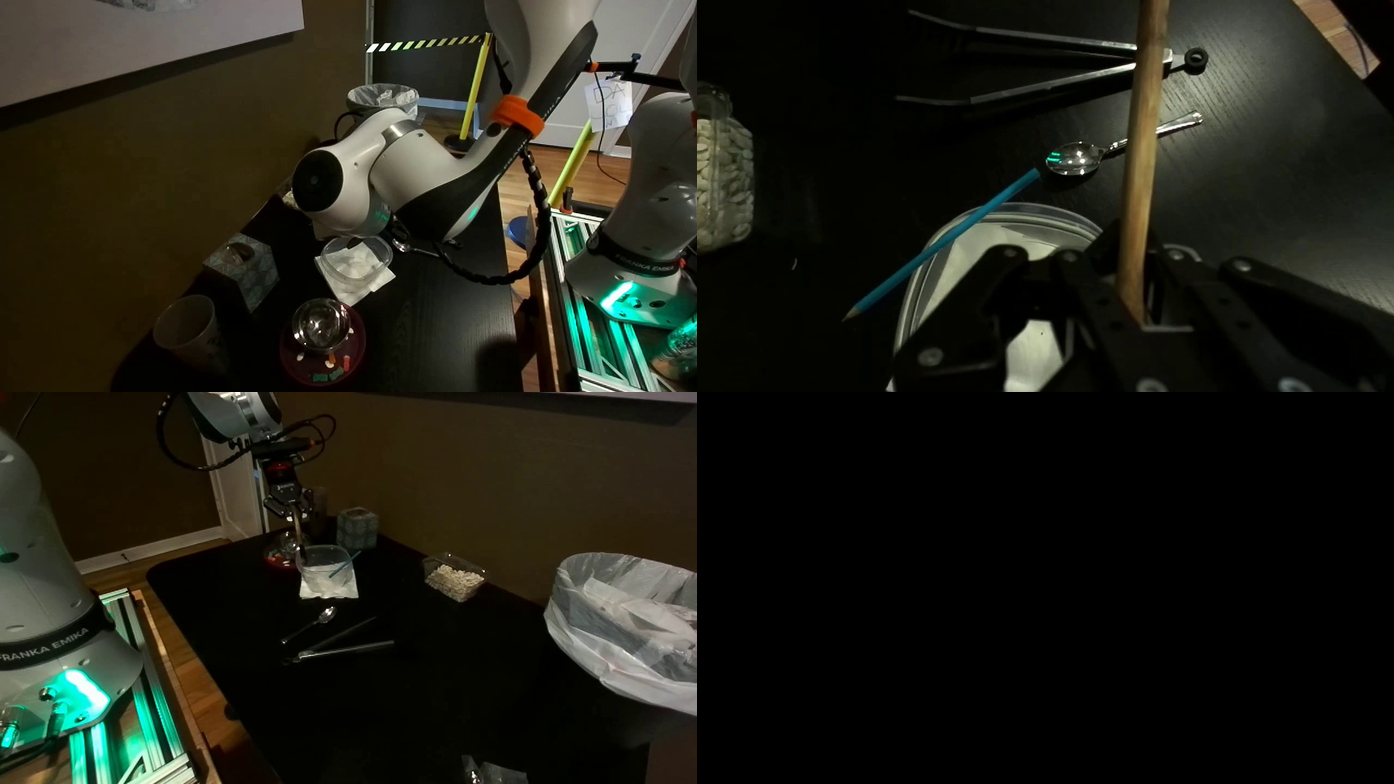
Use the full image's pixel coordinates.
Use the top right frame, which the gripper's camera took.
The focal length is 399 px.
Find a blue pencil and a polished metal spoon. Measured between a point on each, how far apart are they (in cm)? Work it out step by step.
Blue pencil: at (944, 239), depth ≈ 28.6 cm
Polished metal spoon: at (1074, 158), depth ≈ 39.1 cm
Offset across the image ≈ 12.1 cm
Depth offset = 39.1 - 28.6 = 10.5 cm
Total distance = sqrt(offset across the image^2 + depth offset^2) = sqrt(12.1^2 + 10.5^2) = 16.0 cm
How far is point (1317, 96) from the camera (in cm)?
38.9
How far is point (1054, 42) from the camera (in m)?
0.438
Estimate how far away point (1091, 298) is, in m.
0.094
